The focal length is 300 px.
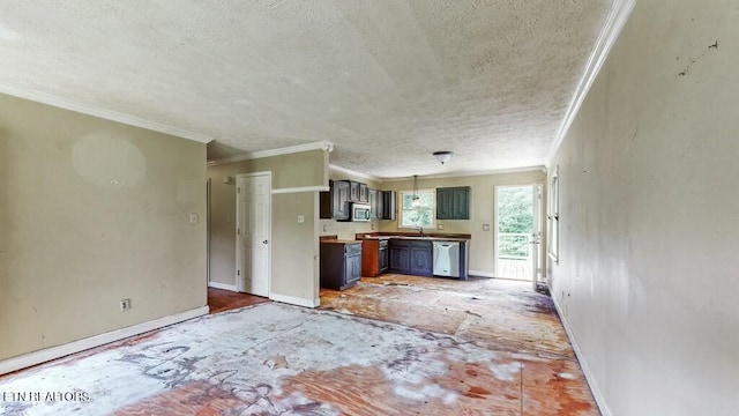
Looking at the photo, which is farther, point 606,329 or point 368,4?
point 606,329

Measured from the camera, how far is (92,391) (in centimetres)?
233

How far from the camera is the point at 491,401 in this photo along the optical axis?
2.22 meters

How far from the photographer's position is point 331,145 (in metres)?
4.55

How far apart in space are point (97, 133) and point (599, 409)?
504cm

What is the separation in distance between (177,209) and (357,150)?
8.85 ft

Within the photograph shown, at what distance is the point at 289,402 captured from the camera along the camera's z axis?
2.20 meters

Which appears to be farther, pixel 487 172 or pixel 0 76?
pixel 487 172

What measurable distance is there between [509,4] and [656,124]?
91 cm

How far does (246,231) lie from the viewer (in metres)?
5.34

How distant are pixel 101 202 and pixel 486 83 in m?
3.97

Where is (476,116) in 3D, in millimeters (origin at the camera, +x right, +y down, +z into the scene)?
(1153, -991, 3287)

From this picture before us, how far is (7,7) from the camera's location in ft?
5.35

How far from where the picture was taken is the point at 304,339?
11.0 ft

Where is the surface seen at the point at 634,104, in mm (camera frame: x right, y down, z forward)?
(1296, -505, 1489)

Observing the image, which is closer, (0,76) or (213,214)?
(0,76)

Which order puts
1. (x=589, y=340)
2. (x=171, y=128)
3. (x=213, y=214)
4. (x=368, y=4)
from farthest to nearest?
(x=213, y=214)
(x=171, y=128)
(x=589, y=340)
(x=368, y=4)

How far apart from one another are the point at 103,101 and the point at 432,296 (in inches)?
197

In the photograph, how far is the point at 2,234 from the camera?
258 cm

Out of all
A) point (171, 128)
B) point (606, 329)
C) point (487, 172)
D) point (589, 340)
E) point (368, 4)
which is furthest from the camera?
point (487, 172)

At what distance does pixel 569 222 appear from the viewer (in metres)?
3.20

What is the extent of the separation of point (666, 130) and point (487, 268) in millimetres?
6123

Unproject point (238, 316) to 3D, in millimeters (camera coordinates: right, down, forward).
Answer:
(-1765, 1454, 4102)
